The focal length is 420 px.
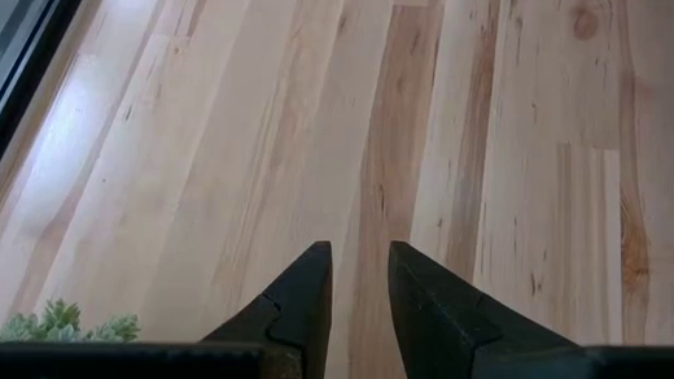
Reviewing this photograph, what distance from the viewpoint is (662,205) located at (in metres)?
0.28

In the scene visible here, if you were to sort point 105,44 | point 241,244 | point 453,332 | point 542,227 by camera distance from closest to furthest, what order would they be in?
point 453,332 < point 542,227 < point 241,244 < point 105,44

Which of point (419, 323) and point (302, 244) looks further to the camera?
point (302, 244)

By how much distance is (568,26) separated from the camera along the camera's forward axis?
0.34m

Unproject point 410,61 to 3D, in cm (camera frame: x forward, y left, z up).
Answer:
(34.2, -5.9, 10.4)

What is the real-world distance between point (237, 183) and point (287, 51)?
12.6cm

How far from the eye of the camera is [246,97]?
35.1cm

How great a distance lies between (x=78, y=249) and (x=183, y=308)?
104 mm

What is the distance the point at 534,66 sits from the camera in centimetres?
32.6

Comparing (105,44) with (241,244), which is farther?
(105,44)

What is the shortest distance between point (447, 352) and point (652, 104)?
32.4 centimetres

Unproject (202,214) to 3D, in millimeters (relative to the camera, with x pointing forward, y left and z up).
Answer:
(318, 103, -19)

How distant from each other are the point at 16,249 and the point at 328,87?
0.28 m

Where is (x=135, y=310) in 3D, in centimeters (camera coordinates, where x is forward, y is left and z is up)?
(29.8, 14.5, -8.7)

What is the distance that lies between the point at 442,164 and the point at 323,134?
9.3 centimetres

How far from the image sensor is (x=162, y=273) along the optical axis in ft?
1.00

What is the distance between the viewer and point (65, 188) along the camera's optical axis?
34.2 cm

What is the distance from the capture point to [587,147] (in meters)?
0.30

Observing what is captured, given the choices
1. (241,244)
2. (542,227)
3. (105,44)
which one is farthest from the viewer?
(105,44)

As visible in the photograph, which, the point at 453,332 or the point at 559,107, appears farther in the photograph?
the point at 559,107

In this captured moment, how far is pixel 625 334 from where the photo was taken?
0.25m

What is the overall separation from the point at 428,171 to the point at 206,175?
17.1cm

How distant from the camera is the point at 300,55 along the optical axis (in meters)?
0.36
